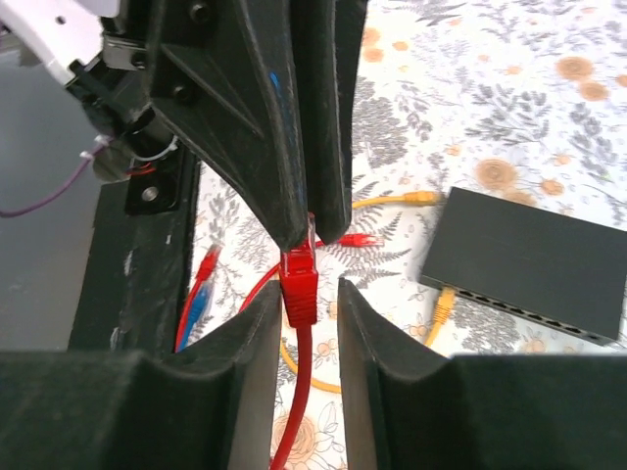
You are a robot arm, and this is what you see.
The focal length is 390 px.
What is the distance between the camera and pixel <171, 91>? 14.1 centimetres
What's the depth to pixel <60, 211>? 49.3 centimetres
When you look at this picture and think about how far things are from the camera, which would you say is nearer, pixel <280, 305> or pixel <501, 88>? Pixel <280, 305>
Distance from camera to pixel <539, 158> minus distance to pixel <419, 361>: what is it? 33.2 centimetres
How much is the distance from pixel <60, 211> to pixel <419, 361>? 54.9 centimetres
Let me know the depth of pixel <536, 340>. 32.8 centimetres
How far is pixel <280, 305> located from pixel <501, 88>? 45.0 centimetres
